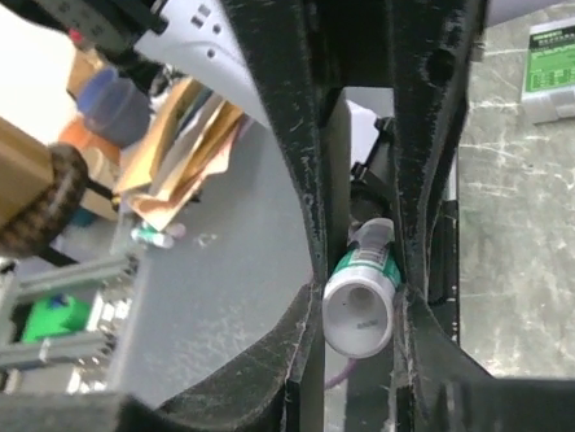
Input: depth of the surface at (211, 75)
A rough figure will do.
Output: I'd say 44 centimetres.
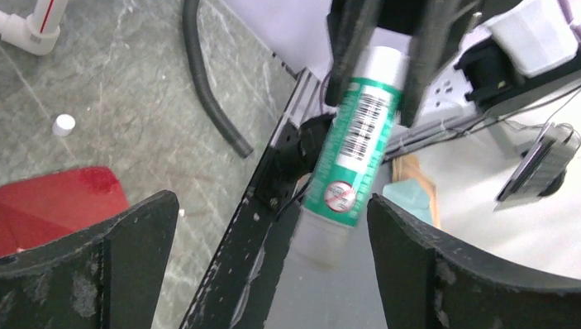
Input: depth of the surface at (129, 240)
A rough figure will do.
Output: I'd say 10 centimetres.
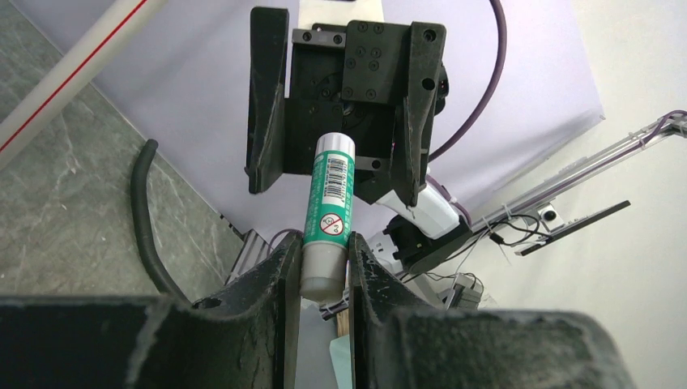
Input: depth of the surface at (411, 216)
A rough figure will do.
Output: I'd say 48 centimetres.
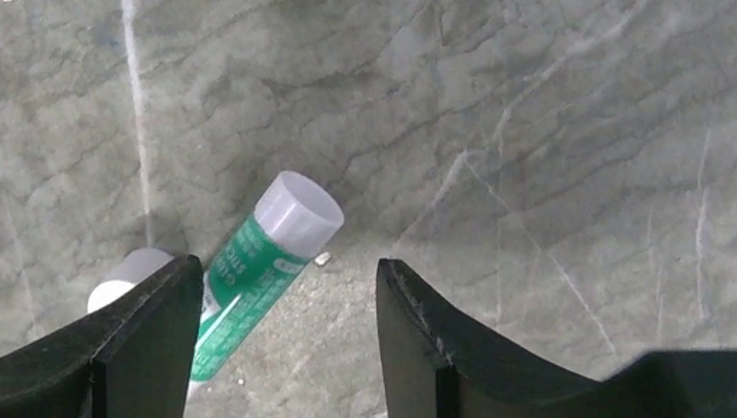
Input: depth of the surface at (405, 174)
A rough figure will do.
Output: I'd say 16 centimetres.
